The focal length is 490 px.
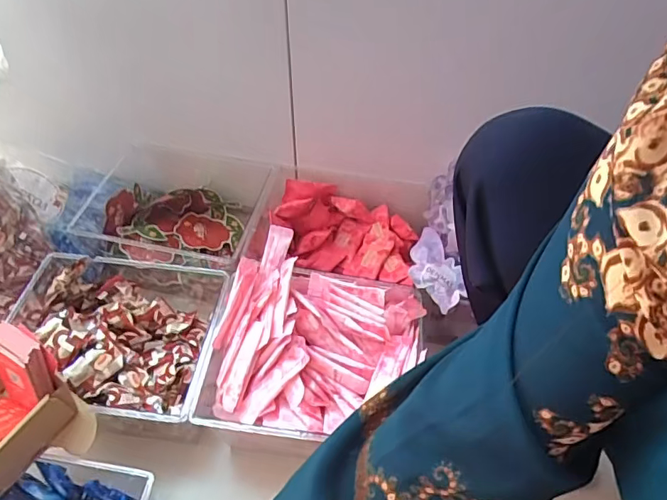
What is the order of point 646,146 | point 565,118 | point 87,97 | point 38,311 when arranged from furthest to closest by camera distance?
point 87,97
point 38,311
point 565,118
point 646,146

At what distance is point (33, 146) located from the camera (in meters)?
0.86

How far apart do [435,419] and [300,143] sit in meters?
0.55

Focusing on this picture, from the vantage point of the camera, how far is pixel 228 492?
1.994 ft

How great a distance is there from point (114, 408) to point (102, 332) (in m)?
0.12

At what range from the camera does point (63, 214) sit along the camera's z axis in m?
0.79

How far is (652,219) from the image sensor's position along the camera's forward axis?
0.565 feet

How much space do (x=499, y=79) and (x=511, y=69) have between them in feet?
0.06

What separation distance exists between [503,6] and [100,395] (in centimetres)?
57.3

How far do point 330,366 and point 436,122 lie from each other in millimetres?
323

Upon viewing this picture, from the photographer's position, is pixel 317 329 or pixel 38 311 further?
pixel 38 311

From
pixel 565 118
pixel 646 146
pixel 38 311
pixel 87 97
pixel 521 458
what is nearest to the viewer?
pixel 646 146

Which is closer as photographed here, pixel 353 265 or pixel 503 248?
pixel 503 248

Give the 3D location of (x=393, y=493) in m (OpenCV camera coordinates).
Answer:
(0.035, 0.141, 0.283)

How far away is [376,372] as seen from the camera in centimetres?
55.5

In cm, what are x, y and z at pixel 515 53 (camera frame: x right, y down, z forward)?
(17.9, -19.4, 48.3)

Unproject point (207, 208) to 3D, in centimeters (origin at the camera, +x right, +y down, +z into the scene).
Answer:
(-21.9, -7.2, 85.3)

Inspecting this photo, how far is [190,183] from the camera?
0.88 m

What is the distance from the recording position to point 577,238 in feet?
0.68

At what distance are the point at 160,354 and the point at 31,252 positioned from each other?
0.21 meters

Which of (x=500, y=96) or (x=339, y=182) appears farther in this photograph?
(x=339, y=182)

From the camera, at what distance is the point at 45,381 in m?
0.48

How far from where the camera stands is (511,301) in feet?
0.82
